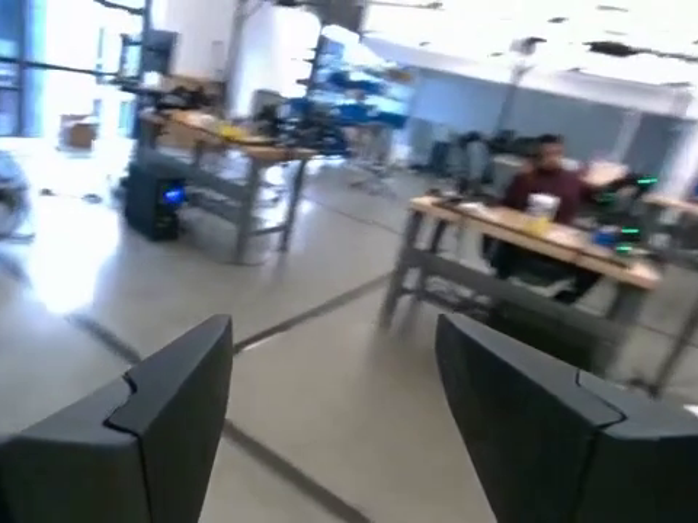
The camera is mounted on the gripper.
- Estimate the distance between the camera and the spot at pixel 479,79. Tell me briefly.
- Roughly 498 centimeters.
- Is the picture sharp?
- No, it's quite blurry.
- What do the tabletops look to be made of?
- They look like they're made of wood.
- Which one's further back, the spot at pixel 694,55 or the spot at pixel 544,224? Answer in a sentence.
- The more distant is the spot at pixel 694,55.
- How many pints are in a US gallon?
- 8 pints
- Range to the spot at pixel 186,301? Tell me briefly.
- Roughly 283 centimeters.
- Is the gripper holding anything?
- No, there is nothing between its jaws.
